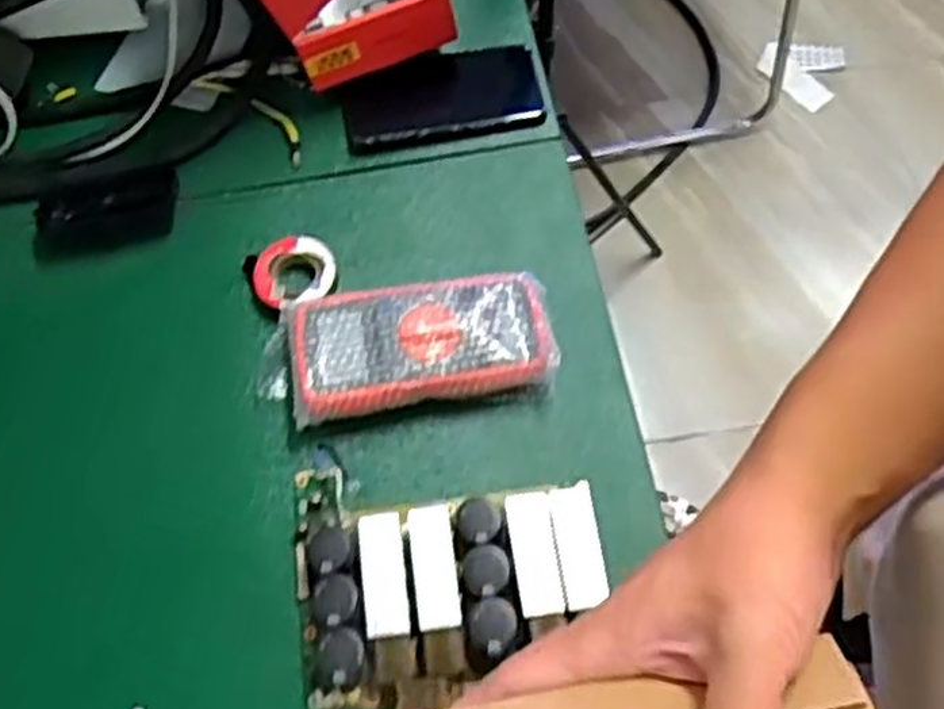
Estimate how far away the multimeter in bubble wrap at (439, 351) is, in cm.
69.8
